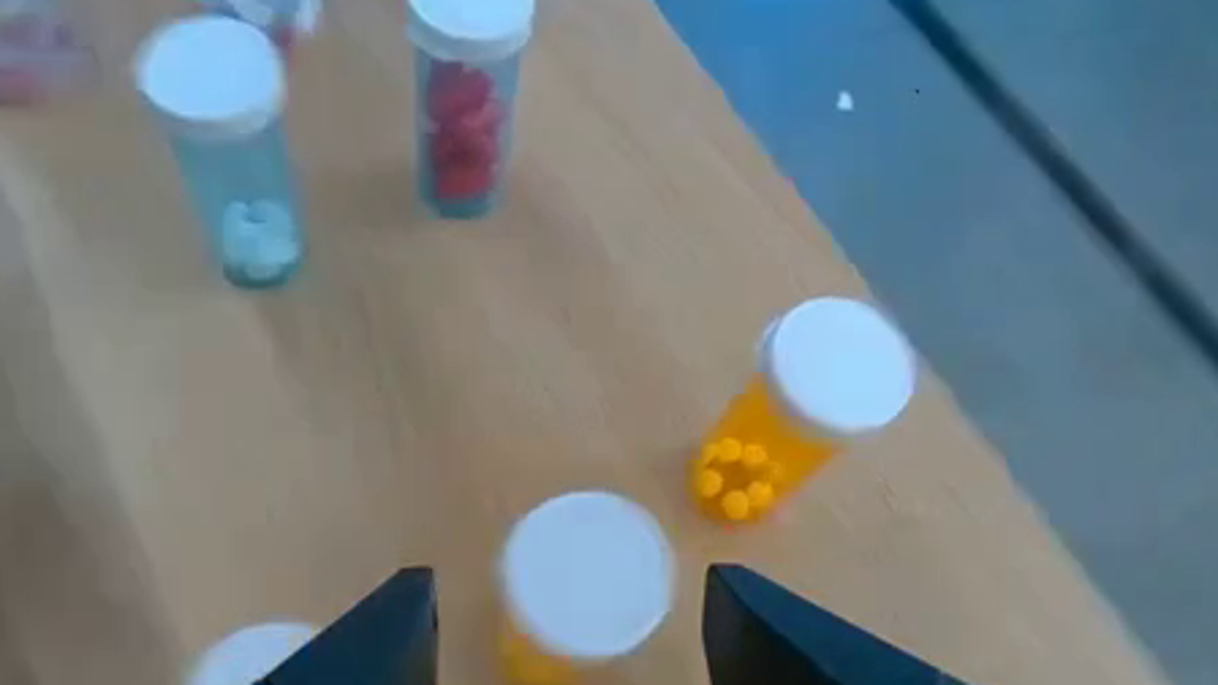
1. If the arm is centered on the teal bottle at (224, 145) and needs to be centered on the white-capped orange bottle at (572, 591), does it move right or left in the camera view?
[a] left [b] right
[b] right
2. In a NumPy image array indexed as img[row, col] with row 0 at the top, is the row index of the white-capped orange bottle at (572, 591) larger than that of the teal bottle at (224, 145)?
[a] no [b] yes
[b] yes
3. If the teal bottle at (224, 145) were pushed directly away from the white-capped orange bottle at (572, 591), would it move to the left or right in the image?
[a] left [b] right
[a] left
